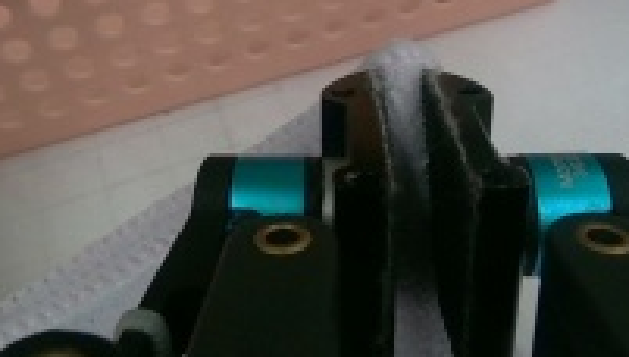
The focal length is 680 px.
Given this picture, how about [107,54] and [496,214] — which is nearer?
[496,214]

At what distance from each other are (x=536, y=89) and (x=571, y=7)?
50 millimetres

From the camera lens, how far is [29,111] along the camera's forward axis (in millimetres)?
238

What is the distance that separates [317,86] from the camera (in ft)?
0.868

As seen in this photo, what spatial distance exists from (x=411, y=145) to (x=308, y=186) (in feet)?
0.106

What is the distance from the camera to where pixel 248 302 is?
6.3cm

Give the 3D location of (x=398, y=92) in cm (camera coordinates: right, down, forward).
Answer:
(1.5, -1.5, 11.7)

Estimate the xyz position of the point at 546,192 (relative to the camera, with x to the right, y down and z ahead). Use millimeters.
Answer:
(27, 2, 80)

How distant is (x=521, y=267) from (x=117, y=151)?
0.658 ft

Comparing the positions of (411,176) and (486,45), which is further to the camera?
(486,45)

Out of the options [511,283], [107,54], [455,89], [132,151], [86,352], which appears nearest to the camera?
[86,352]

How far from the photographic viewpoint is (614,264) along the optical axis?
6.7 centimetres

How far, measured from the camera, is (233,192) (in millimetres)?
84

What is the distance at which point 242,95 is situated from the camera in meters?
0.265

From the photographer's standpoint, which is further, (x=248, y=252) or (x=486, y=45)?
(x=486, y=45)

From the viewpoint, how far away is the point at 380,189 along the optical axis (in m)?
0.081

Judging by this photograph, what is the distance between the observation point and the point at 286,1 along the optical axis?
230 mm

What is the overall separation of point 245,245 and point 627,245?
0.039m

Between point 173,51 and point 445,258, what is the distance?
0.167 meters

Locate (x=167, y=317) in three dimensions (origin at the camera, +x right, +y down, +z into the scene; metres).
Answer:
(-0.015, 0.014, 0.073)

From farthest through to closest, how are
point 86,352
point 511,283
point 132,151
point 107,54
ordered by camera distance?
point 132,151
point 107,54
point 511,283
point 86,352

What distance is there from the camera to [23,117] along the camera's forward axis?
24.0 centimetres
